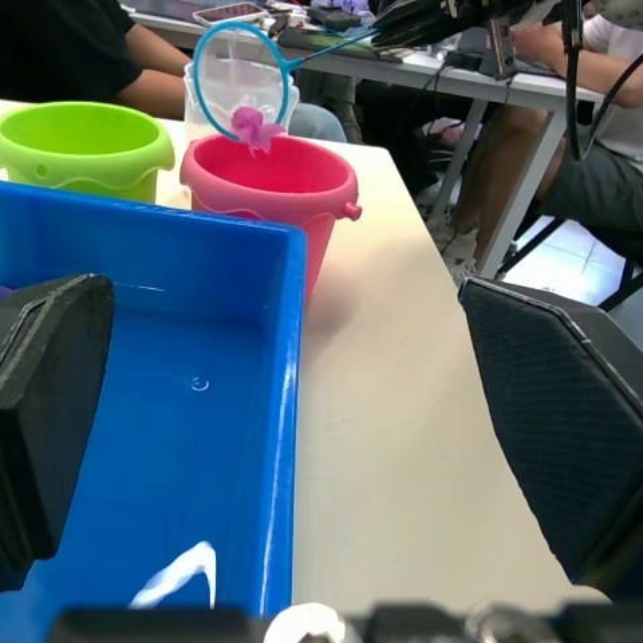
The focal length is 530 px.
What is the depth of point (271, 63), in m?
0.370
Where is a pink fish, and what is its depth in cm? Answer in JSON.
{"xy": [251, 127], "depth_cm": 34.5}
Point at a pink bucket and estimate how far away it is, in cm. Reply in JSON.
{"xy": [283, 181], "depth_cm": 36.9}
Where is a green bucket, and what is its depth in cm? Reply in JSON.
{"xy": [81, 141], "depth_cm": 37.7}
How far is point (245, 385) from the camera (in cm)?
27.7
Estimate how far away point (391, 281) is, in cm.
40.1
